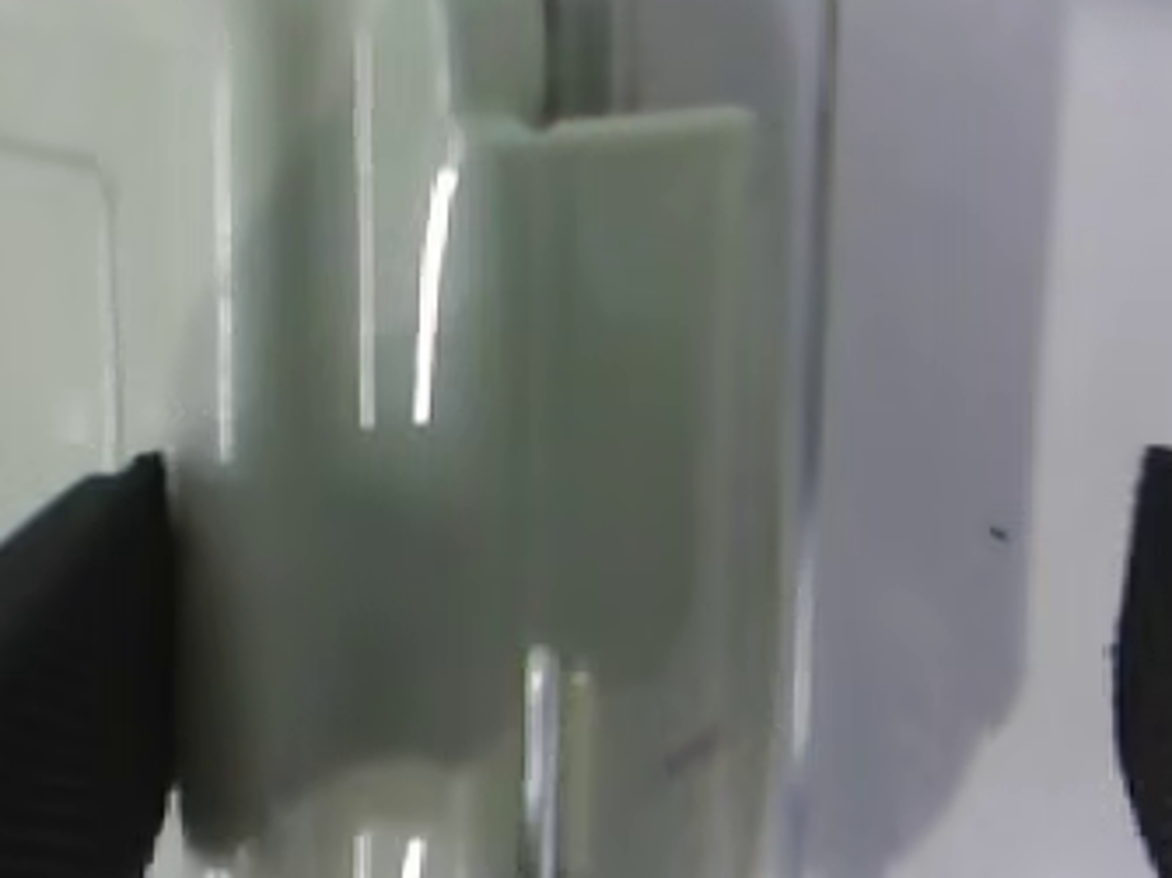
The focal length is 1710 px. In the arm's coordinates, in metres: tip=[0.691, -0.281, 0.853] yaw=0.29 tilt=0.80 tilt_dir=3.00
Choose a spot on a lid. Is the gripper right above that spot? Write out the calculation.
Lid: pixel (239, 313)
Where the gripper would land: (649, 573)
Error right in the image ≈ -0.008 m
Error up in the image ≈ 0.021 m
Image right, in the arm's axes = (cos(yaw), sin(yaw)) = (cos(0.29), sin(0.29)) = (0.958, 0.286)
Image up, in the arm's axes = (-sin(yaw), cos(yaw)) = (-0.286, 0.958)
Move = error right × image right + error up × image up = -0.008 × (0.958, 0.286) + 0.021 × (-0.286, 0.958) = (-0.014, 0.018) m
Target = tip + move = (0.691, -0.281) + (-0.014, 0.018) = (0.677, -0.263) m
Distance to move = √((-0.014)² + 0.018²) = 0.023 m
Lined up (within 0.02 m)? 0.023 ≥ 0.02, so no
